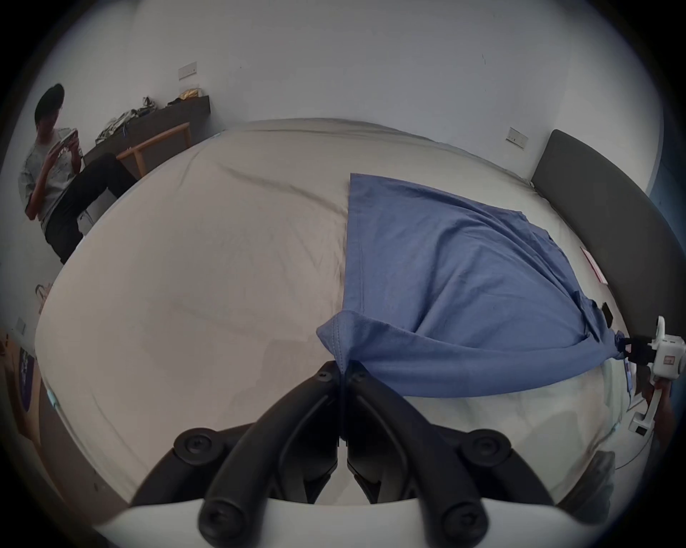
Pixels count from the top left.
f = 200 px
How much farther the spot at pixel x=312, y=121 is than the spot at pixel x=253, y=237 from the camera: 593 millimetres.
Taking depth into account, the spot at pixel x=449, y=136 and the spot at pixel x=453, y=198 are 938 millimetres apart.
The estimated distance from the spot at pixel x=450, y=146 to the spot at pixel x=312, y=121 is 786 millimetres.
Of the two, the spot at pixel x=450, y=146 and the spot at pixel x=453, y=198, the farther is the spot at pixel x=450, y=146.
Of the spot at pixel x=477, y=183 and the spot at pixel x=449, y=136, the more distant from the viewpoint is the spot at pixel x=449, y=136.
